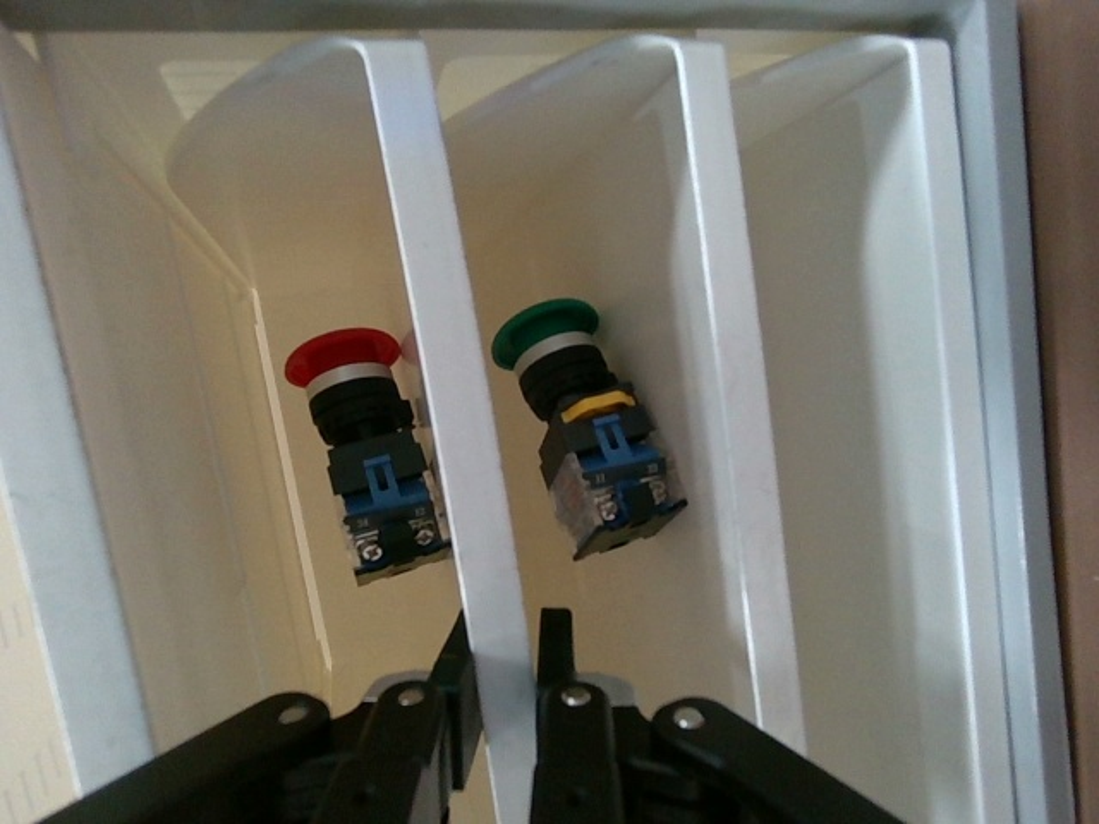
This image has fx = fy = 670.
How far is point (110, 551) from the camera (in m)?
0.109
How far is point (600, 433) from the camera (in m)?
0.201
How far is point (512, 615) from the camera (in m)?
0.137
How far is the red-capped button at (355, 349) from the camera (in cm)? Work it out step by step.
Actual size ~ 3.7 cm
Edge pixels: (285, 367), (395, 340)
Size in pixels = sqrt((395 - 285)**2 + (367 - 340)**2) = 113 px
Distance from the camera = focal length * actual size / size in pixels = 670 * 3.7 / 113 = 21.9 cm
